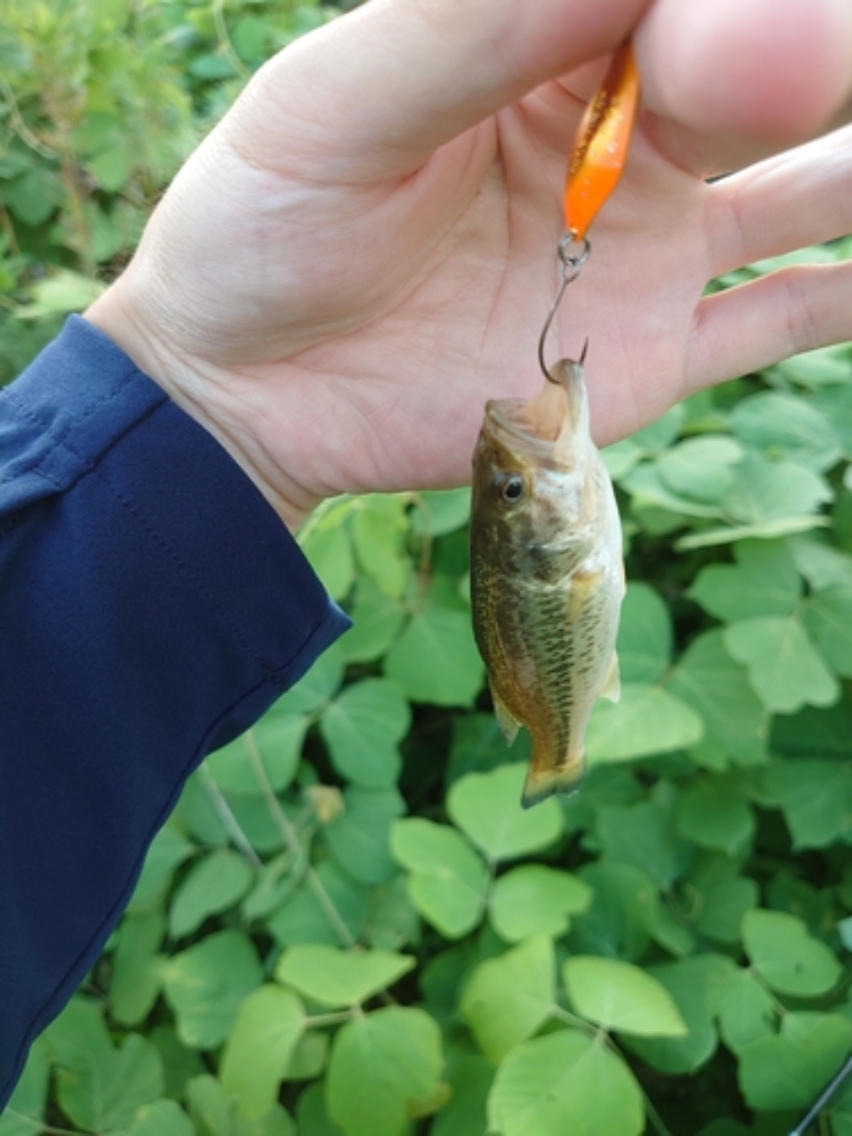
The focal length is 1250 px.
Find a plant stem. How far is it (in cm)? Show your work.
Position in the image: (296, 846)
Endpoints: (246, 739), (348, 946)
Span in the image = √((348 − 246)² + (946 − 739)²) = 231 px
Actual span ≈ 8.6 cm
Depth = focal length × actual span ÷ span in the image = 1250 × 8.6 ÷ 231 = 46.5 cm
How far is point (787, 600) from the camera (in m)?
0.433
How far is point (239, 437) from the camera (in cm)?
35.8
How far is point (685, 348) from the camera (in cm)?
36.3
